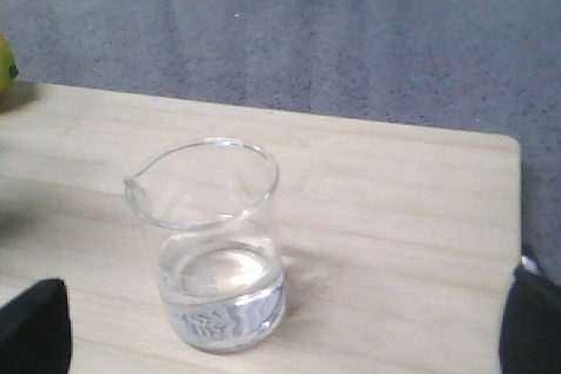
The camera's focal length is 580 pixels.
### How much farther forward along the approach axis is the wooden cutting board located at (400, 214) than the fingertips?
13.0 cm

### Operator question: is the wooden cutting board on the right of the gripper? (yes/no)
Yes

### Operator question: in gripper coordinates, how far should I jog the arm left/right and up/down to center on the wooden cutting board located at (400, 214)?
Right: 4.7 cm, then down: 4.1 cm

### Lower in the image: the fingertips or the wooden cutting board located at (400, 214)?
The fingertips

